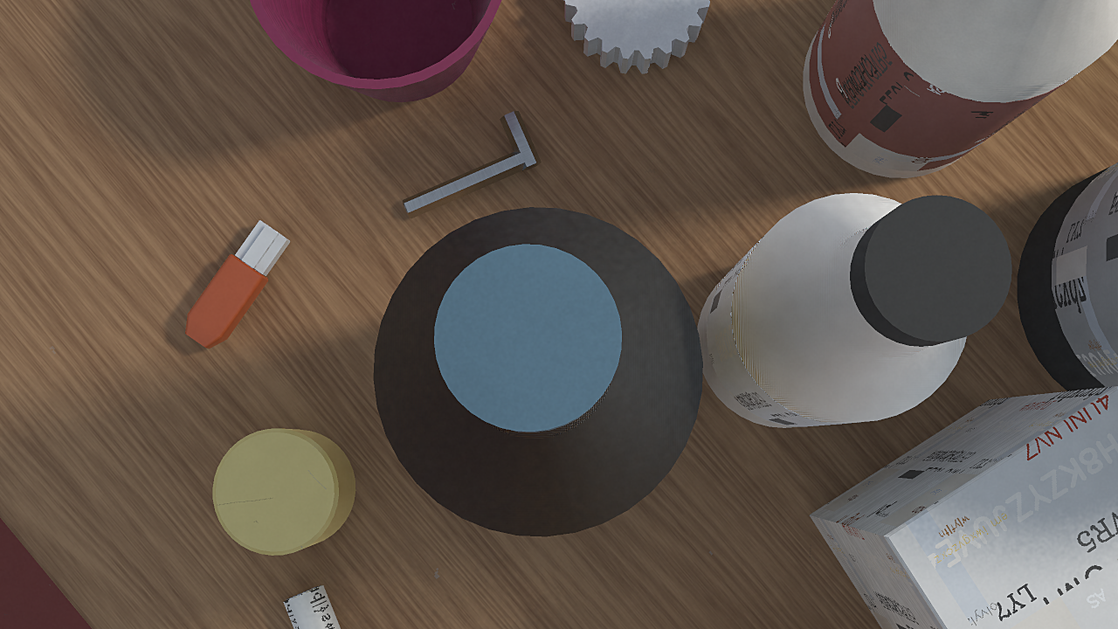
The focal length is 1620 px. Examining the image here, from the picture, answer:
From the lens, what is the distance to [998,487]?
42.6 centimetres

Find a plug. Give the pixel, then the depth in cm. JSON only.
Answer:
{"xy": [235, 286], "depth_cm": 55.0}

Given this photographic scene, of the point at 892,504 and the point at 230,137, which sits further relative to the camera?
the point at 230,137

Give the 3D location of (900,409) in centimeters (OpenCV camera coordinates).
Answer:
(8.8, 2.4, 41.7)

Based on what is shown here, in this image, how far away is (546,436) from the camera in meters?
0.312

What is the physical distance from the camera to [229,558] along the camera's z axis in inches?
21.81

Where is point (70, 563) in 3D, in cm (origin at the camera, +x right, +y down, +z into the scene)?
(-16.7, 8.5, 55.4)

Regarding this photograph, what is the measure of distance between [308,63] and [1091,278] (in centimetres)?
24.3

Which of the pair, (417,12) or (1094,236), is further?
(417,12)

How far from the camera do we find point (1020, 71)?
41.4 centimetres

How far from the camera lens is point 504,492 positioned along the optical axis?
34.8 cm

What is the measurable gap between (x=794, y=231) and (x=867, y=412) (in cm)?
5.0

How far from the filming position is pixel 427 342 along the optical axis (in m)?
0.339

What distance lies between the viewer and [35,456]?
0.557 m

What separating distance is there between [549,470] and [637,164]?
246mm

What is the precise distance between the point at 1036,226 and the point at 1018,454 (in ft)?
0.507

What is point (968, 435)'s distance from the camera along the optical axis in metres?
0.506

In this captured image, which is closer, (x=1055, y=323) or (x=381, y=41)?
(x=1055, y=323)

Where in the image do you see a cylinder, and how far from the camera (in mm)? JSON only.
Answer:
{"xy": [283, 490], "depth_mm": 511}
